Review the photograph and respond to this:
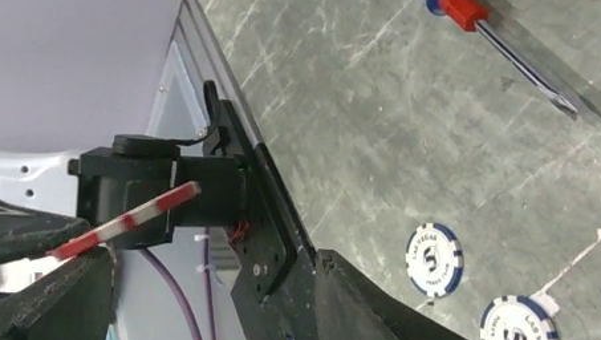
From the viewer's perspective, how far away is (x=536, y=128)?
0.276m

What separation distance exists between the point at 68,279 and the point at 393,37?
293 mm

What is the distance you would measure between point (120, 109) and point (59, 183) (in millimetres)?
365

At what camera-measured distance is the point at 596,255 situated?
9.76 inches

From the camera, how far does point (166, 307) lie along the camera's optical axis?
71.2cm

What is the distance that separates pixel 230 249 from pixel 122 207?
0.475 feet

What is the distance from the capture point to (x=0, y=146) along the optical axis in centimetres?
74.4

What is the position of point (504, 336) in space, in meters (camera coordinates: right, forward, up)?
(0.095, 0.279, -0.078)

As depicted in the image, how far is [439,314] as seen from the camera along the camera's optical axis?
0.319m

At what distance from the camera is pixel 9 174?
418mm

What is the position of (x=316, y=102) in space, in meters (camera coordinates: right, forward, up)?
(0.010, 0.435, 0.050)

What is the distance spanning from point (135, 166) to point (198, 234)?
197 millimetres

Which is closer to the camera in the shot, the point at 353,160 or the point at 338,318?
the point at 338,318

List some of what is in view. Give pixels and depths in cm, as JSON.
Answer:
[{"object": "blue-and-red screwdriver", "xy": [457, 3], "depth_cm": 29.6}]

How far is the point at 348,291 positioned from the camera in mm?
109

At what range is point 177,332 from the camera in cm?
67.5

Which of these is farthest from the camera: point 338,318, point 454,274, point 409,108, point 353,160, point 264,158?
point 264,158

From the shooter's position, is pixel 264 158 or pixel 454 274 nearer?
pixel 454 274
